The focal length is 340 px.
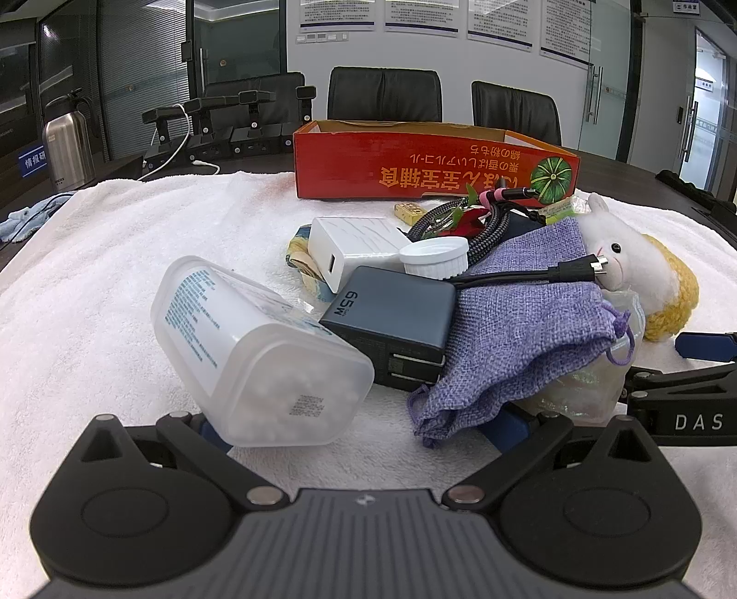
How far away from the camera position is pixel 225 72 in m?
2.261

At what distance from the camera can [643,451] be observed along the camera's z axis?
62mm

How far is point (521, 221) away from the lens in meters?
0.214

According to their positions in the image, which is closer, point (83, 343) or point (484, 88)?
point (83, 343)

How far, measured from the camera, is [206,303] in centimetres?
10.0

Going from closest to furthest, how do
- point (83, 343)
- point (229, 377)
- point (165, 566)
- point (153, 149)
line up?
point (165, 566) < point (229, 377) < point (83, 343) < point (153, 149)

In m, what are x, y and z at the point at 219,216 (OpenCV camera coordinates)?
(-0.150, -0.094, 0.315)

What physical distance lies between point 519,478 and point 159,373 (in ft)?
0.563

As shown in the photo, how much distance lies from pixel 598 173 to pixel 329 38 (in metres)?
2.536

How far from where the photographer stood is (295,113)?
1262 millimetres

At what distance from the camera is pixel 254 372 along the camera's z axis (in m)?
0.088

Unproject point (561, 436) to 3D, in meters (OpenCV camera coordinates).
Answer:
(0.052, 0.034, 0.077)

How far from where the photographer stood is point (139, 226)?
309 millimetres

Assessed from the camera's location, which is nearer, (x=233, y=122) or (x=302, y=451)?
(x=302, y=451)

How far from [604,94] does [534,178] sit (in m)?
3.344

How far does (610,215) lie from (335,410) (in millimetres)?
194

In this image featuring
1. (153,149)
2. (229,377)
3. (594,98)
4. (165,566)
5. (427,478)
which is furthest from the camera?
(594,98)

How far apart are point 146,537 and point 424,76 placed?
158.4 centimetres

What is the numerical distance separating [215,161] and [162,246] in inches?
14.57

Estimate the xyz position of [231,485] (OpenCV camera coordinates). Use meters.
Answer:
(-0.028, 0.036, 0.061)

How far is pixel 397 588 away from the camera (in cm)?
3.7

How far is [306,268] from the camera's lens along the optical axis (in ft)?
0.676

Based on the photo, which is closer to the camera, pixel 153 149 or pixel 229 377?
pixel 229 377
